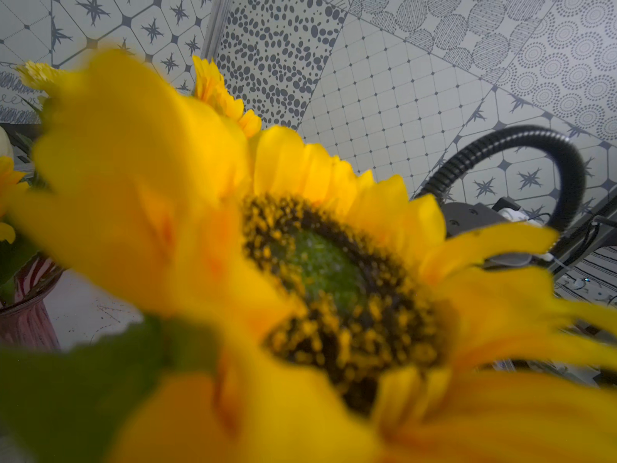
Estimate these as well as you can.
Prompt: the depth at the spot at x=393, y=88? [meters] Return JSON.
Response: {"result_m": 0.631}

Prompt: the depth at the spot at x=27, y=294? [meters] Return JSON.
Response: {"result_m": 0.205}

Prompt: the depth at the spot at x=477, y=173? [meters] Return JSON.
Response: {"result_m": 0.650}

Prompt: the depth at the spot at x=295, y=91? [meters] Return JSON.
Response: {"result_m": 0.699}

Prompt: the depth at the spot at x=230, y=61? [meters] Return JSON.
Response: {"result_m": 0.729}

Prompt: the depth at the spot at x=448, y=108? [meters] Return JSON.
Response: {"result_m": 0.615}

